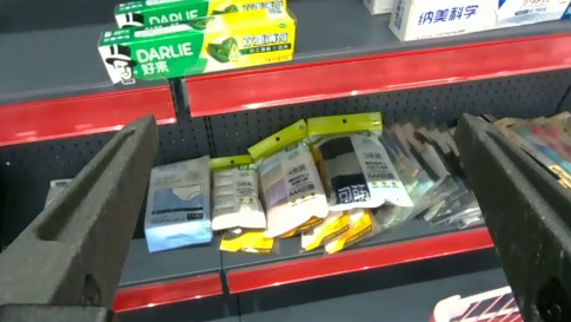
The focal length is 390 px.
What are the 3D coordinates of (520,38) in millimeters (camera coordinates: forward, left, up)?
(433, -260, 136)

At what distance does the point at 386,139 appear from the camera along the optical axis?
835 mm

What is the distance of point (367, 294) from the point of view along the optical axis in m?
1.063

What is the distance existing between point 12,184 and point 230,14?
0.711 metres

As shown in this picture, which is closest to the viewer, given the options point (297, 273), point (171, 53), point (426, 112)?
point (171, 53)

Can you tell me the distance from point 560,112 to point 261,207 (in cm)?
77.8

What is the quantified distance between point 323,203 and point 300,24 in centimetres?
33.3

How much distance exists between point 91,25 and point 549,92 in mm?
976

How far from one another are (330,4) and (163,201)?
46.9cm

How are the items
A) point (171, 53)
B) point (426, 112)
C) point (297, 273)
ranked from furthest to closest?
point (426, 112) → point (297, 273) → point (171, 53)

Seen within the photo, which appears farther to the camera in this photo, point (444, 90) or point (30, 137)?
point (444, 90)

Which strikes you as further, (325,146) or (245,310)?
(245,310)

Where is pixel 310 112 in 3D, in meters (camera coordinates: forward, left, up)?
(0.833, -0.050, 0.104)

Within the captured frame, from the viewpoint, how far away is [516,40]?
43.2cm

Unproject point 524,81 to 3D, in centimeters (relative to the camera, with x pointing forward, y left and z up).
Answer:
(88.9, -53.9, 18.0)

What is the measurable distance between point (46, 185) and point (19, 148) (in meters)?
0.096

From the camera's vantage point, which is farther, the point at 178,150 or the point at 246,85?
the point at 178,150

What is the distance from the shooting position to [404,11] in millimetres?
405

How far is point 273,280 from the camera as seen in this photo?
0.708m

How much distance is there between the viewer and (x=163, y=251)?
28.31 inches

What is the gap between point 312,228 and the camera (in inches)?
27.66

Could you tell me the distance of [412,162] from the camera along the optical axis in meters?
0.792

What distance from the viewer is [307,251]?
0.707 m
